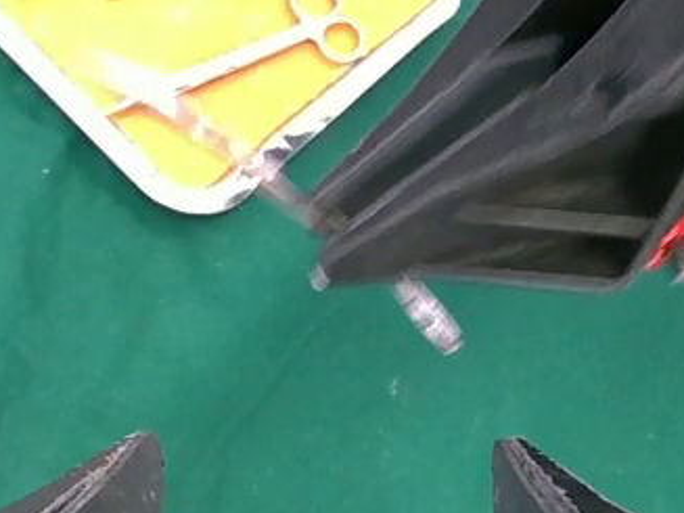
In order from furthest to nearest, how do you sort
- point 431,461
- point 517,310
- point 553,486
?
1. point 517,310
2. point 431,461
3. point 553,486

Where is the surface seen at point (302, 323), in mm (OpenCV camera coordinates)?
(-21, 36, 437)

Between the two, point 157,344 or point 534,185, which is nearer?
point 534,185

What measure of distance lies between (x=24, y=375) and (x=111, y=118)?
0.140 meters

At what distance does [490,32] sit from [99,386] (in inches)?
10.63

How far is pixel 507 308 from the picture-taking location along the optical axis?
48.7cm

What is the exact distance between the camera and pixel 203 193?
1.424 ft

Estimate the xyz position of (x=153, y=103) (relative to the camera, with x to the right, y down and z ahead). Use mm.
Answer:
(-98, -79, 444)

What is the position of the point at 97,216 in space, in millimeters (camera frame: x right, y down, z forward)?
(-122, -19, 417)

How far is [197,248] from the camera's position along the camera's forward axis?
16.94 inches

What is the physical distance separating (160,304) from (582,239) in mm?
258

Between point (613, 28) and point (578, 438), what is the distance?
1.157 feet

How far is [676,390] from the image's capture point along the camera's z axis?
51.3 centimetres

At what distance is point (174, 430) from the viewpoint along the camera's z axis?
394mm

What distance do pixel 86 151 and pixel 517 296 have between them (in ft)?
0.836

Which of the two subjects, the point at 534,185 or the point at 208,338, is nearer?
the point at 534,185

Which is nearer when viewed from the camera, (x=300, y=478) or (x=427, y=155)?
(x=427, y=155)

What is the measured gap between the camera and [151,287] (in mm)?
415

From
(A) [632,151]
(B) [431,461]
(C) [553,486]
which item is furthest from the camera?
(B) [431,461]

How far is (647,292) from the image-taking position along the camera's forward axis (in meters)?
0.530

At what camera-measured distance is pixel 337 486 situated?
1.355 feet

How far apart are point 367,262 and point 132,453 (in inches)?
3.48

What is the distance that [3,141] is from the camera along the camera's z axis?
1.359 ft
